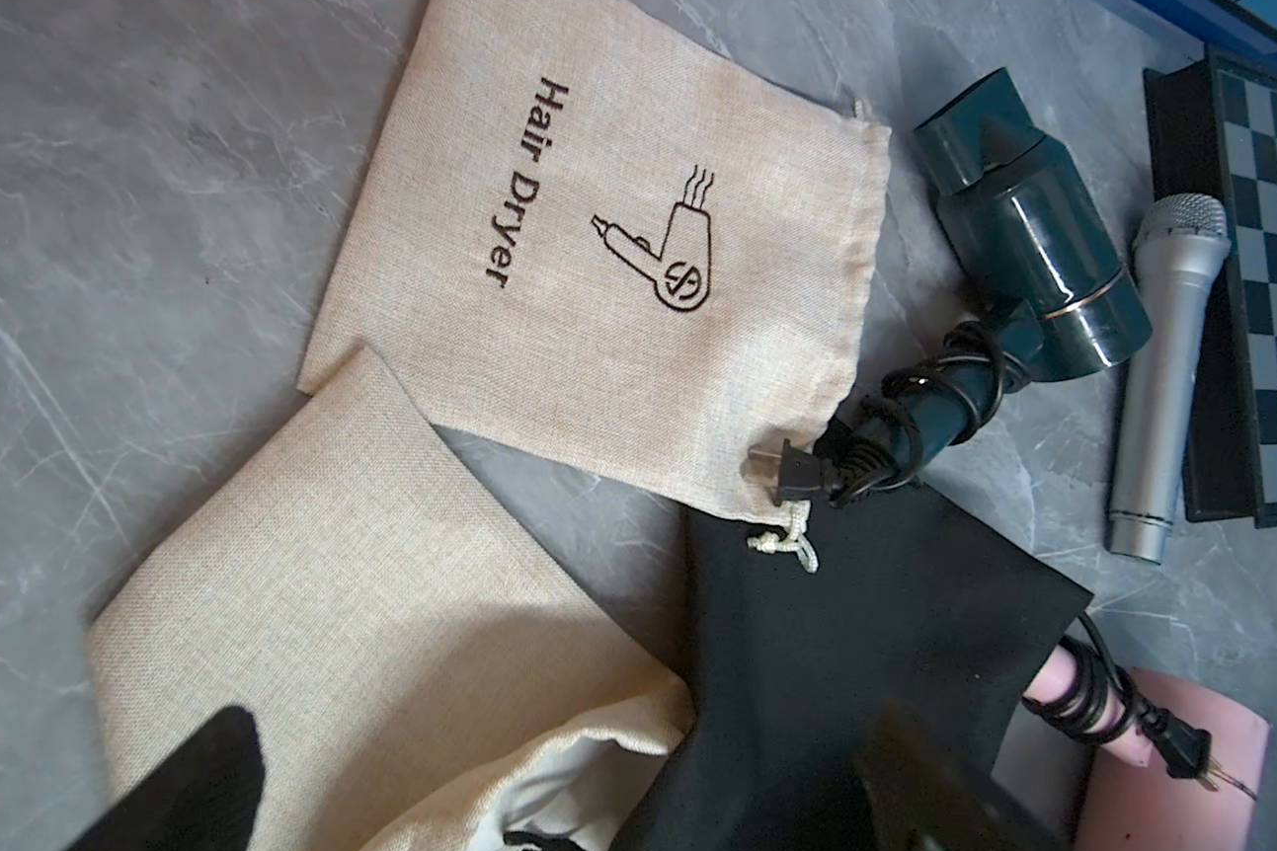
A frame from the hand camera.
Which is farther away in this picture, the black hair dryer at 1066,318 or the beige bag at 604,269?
the black hair dryer
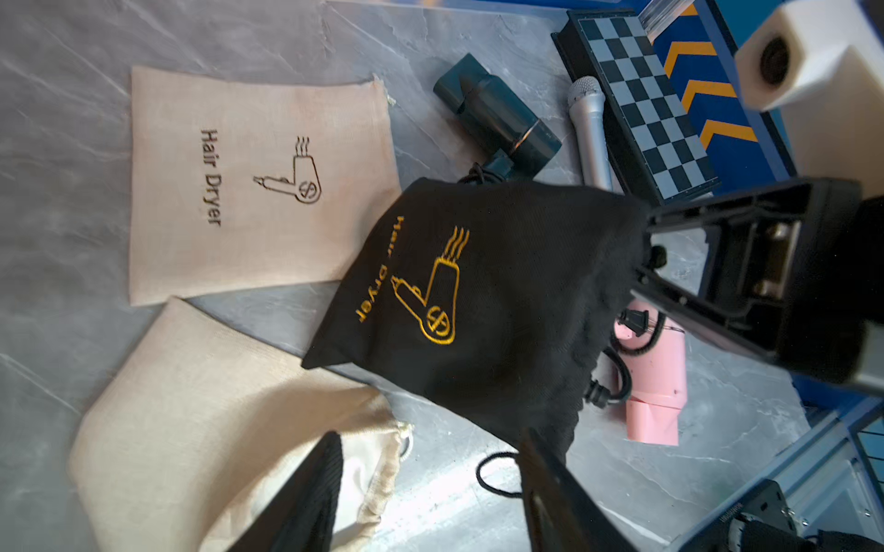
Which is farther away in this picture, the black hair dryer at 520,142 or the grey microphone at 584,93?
the grey microphone
